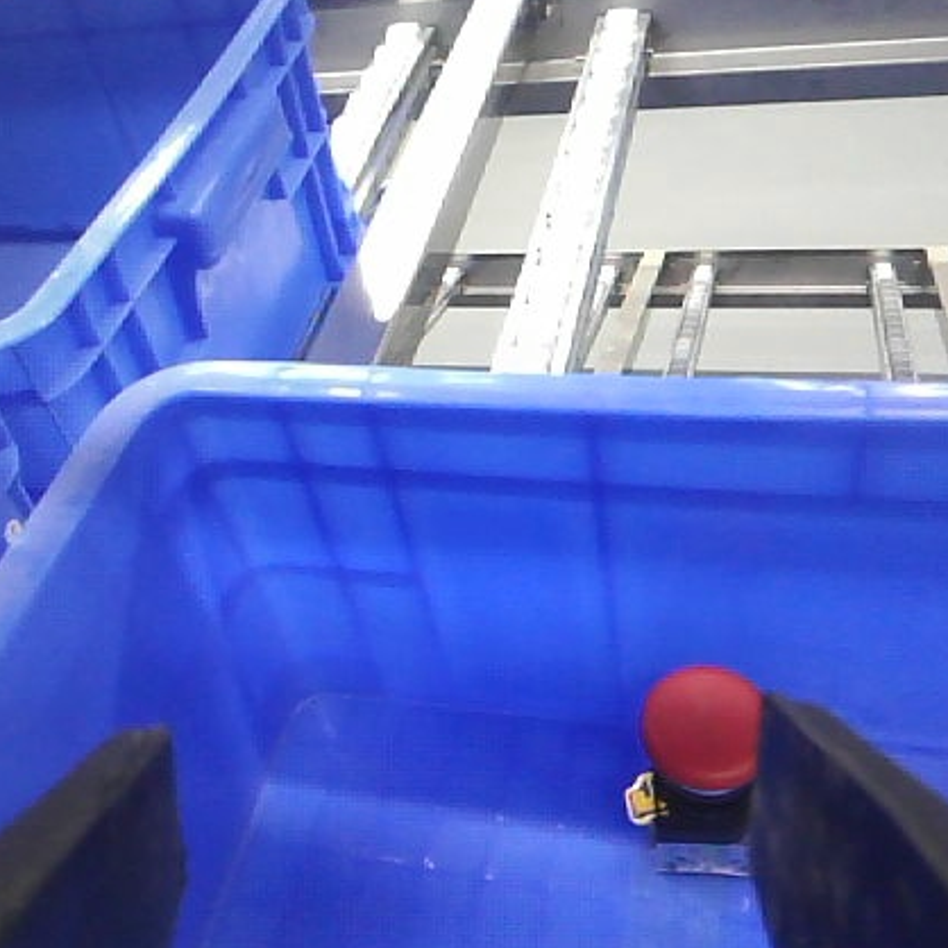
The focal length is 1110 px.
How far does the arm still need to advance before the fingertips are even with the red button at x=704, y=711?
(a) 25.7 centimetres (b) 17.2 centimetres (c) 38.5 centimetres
b
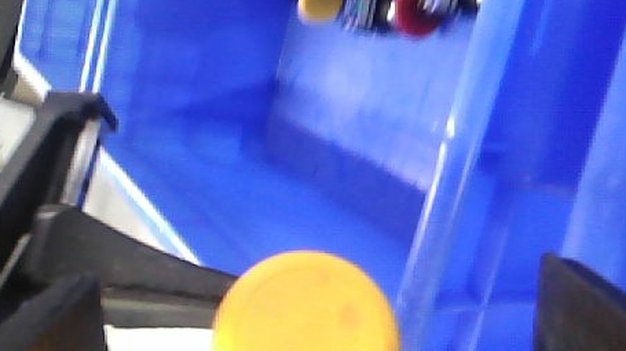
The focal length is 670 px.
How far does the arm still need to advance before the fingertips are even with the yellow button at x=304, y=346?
1.7 centimetres
